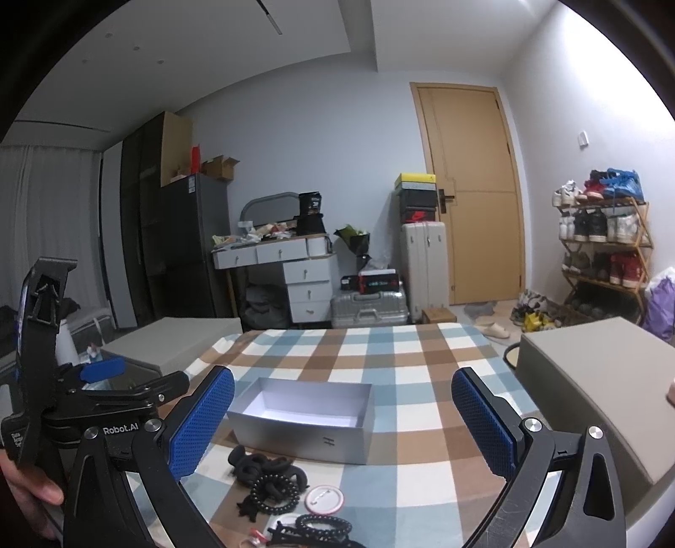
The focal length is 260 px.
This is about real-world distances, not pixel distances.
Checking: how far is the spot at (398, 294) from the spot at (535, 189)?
I'd say 167.2 centimetres.

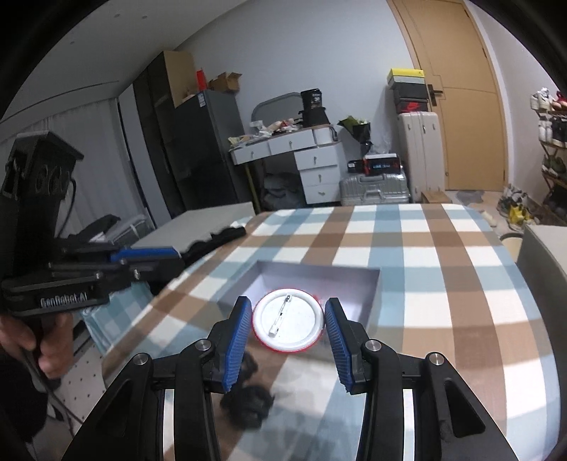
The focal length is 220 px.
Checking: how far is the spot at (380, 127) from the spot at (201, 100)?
I'd say 170.9 centimetres.

